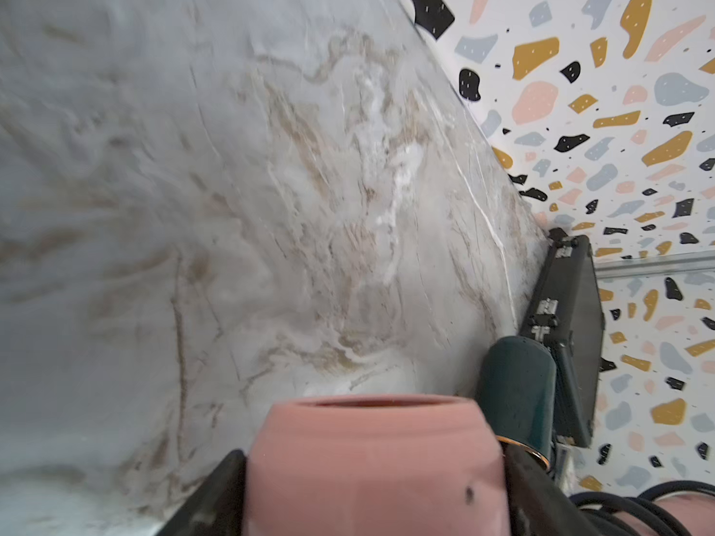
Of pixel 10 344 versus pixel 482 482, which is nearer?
pixel 482 482

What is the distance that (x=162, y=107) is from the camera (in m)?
0.161

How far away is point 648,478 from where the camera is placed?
0.561 metres

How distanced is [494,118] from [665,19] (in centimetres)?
17.3

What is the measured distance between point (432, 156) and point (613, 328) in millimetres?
637

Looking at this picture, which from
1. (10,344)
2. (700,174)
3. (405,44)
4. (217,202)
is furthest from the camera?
(700,174)

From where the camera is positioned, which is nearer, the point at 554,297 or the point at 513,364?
the point at 513,364

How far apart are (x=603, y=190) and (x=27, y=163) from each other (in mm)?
649

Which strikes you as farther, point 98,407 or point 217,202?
point 217,202

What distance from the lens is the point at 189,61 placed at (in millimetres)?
171

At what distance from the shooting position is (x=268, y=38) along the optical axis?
0.673 feet

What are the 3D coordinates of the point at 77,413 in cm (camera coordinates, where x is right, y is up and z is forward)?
(-10.7, -5.2, 12.9)

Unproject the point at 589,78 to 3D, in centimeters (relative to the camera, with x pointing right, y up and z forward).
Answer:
(26.4, 20.0, 36.1)

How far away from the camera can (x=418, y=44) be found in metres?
0.323

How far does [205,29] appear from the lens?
179mm

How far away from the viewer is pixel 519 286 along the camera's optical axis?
469 millimetres

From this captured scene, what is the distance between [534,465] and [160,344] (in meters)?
0.152

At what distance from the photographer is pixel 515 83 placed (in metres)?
0.384

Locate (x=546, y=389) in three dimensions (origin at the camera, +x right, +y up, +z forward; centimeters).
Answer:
(19.0, -11.4, 31.0)

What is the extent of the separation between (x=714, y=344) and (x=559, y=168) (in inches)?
17.93

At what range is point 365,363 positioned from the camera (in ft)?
0.778

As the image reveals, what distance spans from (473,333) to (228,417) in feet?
0.901

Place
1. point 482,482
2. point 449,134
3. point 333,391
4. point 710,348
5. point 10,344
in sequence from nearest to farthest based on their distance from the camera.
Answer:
1. point 482,482
2. point 10,344
3. point 333,391
4. point 449,134
5. point 710,348
